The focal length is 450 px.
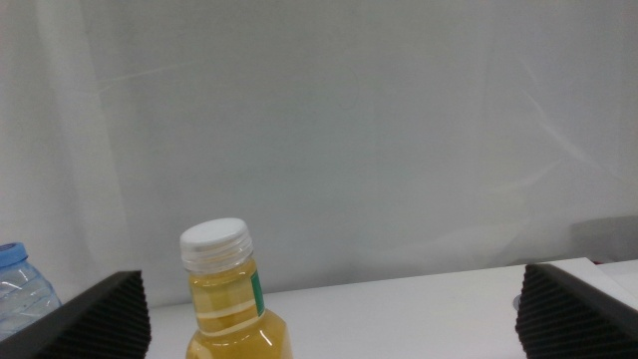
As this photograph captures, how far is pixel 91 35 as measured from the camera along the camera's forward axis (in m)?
0.51

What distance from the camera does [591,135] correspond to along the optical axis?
1.857 feet

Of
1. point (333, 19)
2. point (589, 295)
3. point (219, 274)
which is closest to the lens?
point (589, 295)

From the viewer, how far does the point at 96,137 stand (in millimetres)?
546

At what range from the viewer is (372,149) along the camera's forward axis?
1.830 feet

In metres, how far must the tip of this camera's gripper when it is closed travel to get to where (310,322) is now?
0.42

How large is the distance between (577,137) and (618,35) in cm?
12.5

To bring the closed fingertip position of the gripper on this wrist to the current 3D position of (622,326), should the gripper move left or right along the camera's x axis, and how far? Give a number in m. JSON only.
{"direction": "right", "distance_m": 0.050}

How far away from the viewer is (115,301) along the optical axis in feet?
0.34

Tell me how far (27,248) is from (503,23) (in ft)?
2.15

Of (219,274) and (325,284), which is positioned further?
(325,284)

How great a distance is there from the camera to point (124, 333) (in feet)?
0.35

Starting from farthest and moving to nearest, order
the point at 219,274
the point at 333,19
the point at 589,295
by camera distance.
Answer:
the point at 333,19 > the point at 219,274 > the point at 589,295

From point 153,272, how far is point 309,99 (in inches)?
12.25

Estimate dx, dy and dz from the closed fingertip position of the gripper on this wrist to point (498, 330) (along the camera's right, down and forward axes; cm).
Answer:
(18.3, 12.0, 34.3)

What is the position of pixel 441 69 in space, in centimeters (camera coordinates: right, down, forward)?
(15.1, -13.2, 53.1)

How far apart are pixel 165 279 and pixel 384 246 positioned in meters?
0.30

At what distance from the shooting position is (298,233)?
0.59 meters

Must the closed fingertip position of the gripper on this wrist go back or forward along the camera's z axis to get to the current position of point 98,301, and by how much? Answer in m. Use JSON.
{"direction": "back", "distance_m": 0.022}

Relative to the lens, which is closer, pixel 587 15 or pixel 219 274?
pixel 219 274

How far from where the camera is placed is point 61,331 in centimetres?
8.6

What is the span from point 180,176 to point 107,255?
0.15 metres

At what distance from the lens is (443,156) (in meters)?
0.56

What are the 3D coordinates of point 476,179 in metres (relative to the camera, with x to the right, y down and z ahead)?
(0.209, -0.003, 0.577)

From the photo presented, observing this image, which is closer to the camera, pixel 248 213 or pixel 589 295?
pixel 589 295

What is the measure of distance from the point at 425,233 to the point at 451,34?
0.824 feet

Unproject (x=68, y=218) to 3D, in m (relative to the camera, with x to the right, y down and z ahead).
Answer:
(-0.312, 0.048, 0.579)
